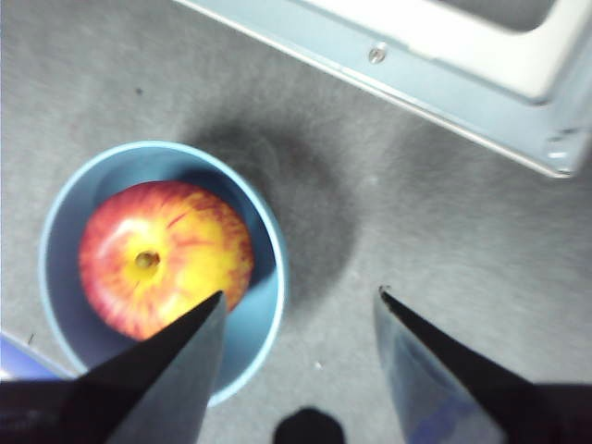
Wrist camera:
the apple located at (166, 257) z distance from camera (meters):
0.176
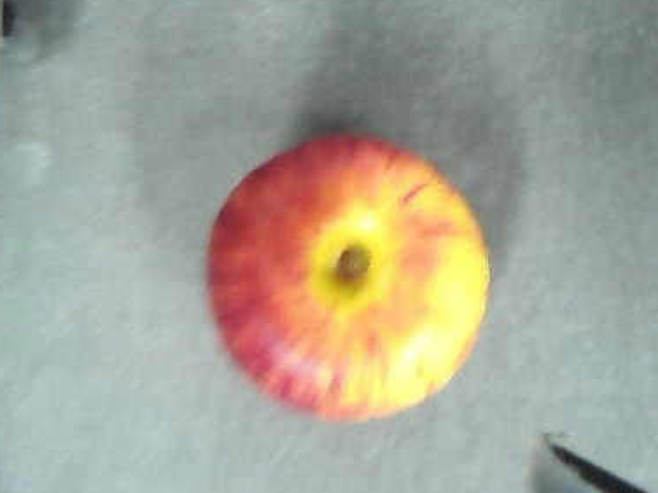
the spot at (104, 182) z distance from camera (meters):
0.261
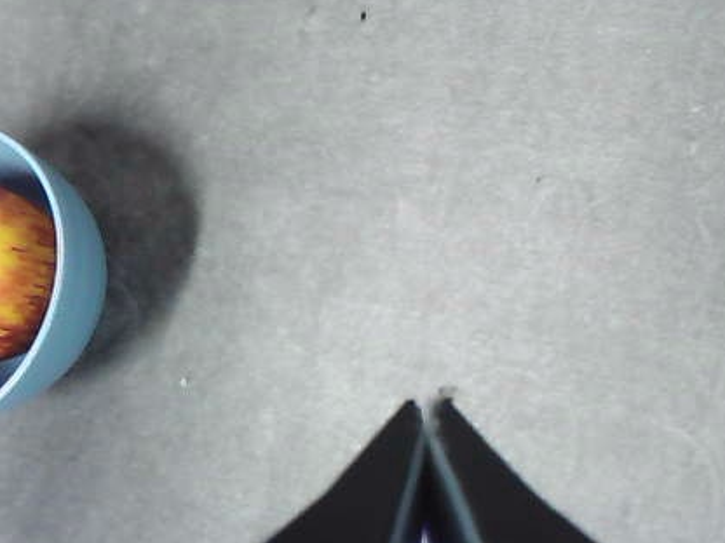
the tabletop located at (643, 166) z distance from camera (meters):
0.283
